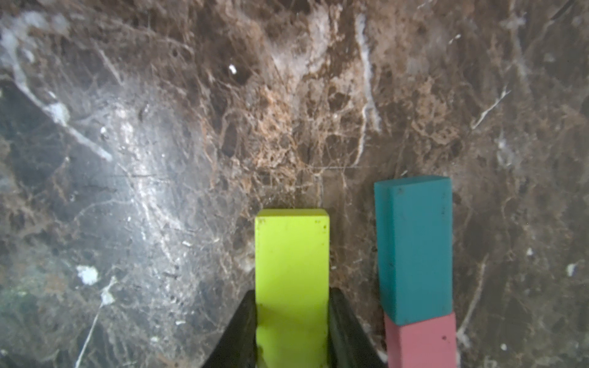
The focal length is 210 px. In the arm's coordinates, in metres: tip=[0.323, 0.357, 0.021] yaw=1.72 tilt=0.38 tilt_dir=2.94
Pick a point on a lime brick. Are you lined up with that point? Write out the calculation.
Lime brick: at (291, 251)
Where the gripper would land: (294, 300)
Offset right in the image ≈ -0.002 m
Offset up in the image ≈ 0.027 m
Image right, in the arm's axes = (cos(yaw), sin(yaw)) = (cos(1.72), sin(1.72)) = (-0.149, 0.989)
Image up, in the arm's axes = (-sin(yaw), cos(yaw)) = (-0.989, -0.149)
Move = offset right * image right + offset up * image up = -0.002 * (-0.149, 0.989) + 0.027 * (-0.989, -0.149) = (-0.026, -0.006) m
Goal = tip + move = (0.323, 0.357) + (-0.026, -0.006) = (0.297, 0.351) m
Distance to move = sqrt((-0.026)^2 + (-0.006)^2) = 0.027 m
Lined up (within 0.02 m)? 0.027 >= 0.02, so no
